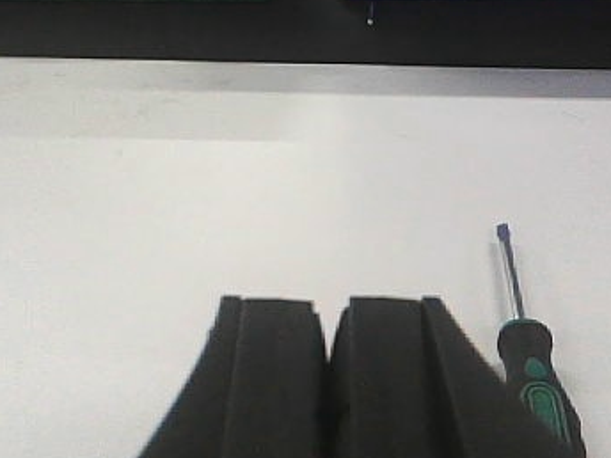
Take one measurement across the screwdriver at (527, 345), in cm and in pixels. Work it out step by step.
True size ≈ 2.6 cm
Edges: (499, 355), (551, 338)
Size in the image = sqrt((551 - 499)^2 + (355 - 338)^2) = 55 px
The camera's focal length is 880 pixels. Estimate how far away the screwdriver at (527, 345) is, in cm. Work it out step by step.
Depth = focal length * true size / size in the image = 880 * 2.6 / 55 = 41.6 cm
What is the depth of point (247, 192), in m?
0.566
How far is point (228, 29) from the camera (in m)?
0.786
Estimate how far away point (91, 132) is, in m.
0.655
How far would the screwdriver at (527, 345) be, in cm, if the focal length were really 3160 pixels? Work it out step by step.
Depth = focal length * true size / size in the image = 3160 * 2.6 / 55 = 149.4 cm
